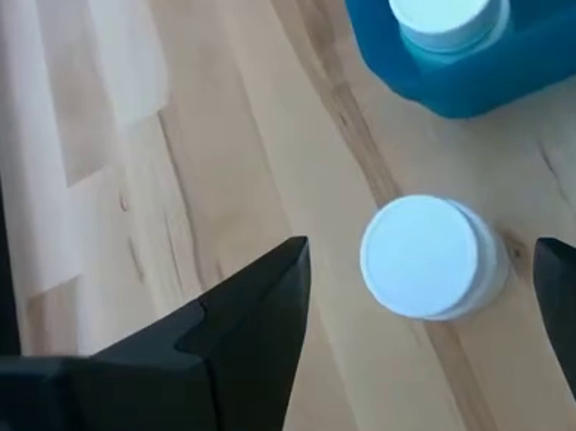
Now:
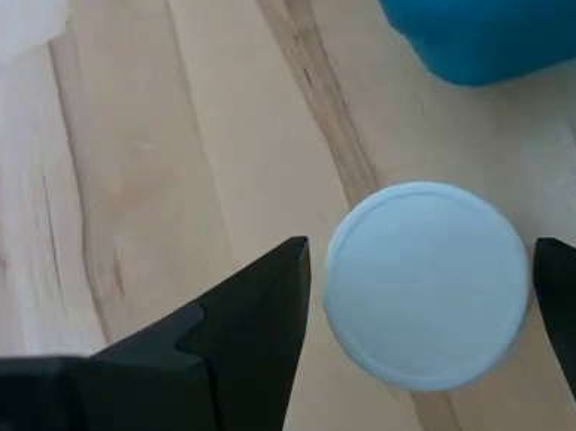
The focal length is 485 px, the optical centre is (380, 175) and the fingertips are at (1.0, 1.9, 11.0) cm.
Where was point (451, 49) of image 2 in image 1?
[438, 102]
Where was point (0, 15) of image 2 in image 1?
[122, 95]
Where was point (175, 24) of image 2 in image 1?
[246, 89]
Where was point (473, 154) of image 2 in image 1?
[467, 169]
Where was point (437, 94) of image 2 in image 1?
[436, 128]
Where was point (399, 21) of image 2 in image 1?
[398, 90]
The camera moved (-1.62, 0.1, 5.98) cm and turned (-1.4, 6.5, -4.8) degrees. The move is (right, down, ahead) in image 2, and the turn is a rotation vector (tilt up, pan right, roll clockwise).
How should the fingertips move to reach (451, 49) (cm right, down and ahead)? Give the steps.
Same point in image 1: (438, 102)
Lens distortion: small
With the camera's turn undone = (438, 102) rotated by (1.4, -6.5, 4.8) degrees = (389, 93)
Parallax in x = 389 - 451 = -62 px
Pixels from centre = 389 - 380 = 9 px
Depth = (focal length * move right - pixels from centre * move ahead) / parallax = (485 * (-1.62) - 9 * 5.98) / (-62) = (-785.7 - 53.82) / (-62) = -839.52 / (-62) = 13.5 cm
Right of the camera = (x - centre x) * depth / focal length = (451 - 380) * 13.5 / 485 = 2.0 cm
Down from the camera = (y - centre y) * depth / focal length = (49 - 175) * 13.5 / 485 = -3.5 cm
From the fingertips = (right, down, depth) - fingertips = (2.0, -3.5, 13.5) - (1.0, 1.9, 11.0) = (1.0, -5.4, 2.5) cm
Between the fingers? no
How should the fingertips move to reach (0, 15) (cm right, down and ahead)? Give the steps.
Same point in image 1: (122, 95)
Lens distortion: small
With the camera's turn undone = (122, 95) rotated by (1.4, -6.5, 4.8) degrees = (54, 51)
Parallax in x = 54 - 0 = 54 px
Pixels from centre = 54 - 380 = -326 px
Depth = (focal length * move right - pixels from centre * move ahead) / parallax = (485 * (-1.62) - (-326) * 5.98) / 54 = (-785.7 - (-1949.48)) / 54 = 1163.78 / 54 = 21.6 cm
Right of the camera: about -17.2 cm
Down from the camera: about -7.2 cm
From the fingertips = (right, down, depth) - fingertips = (-17.2, -7.2, 21.6) - (1.0, 1.9, 11.0) = (-18.2, -9.1, 10.6) cm
Between the fingers? no
